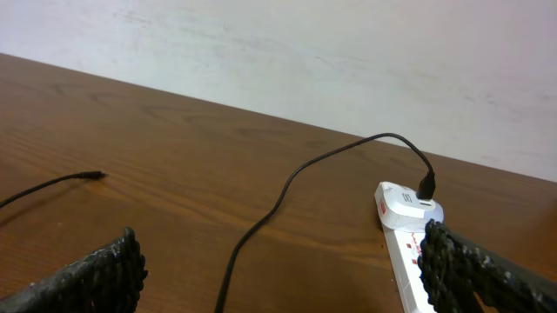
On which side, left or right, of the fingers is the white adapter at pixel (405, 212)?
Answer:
Should be right.
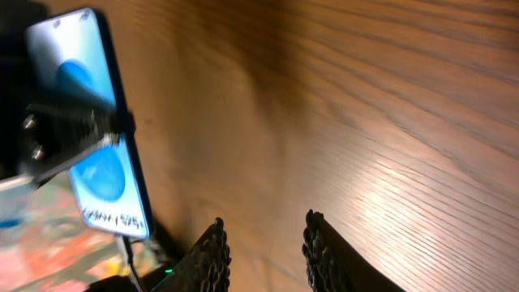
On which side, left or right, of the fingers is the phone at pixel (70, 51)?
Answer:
Should be left.
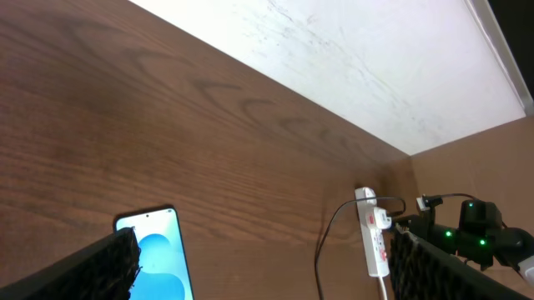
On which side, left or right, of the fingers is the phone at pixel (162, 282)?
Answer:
Should be left.
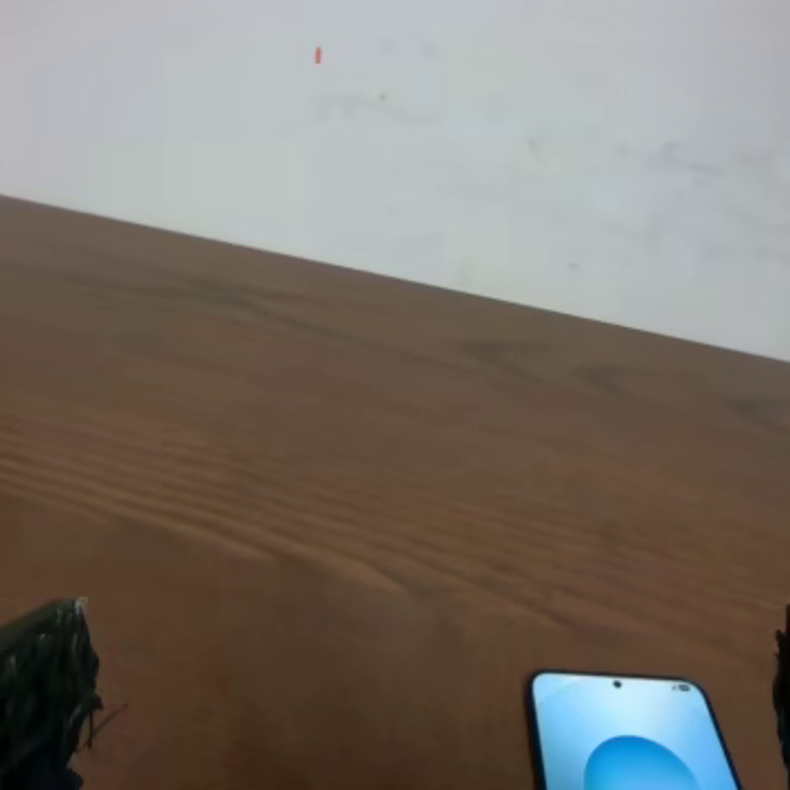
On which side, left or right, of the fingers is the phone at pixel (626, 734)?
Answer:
Should be right.
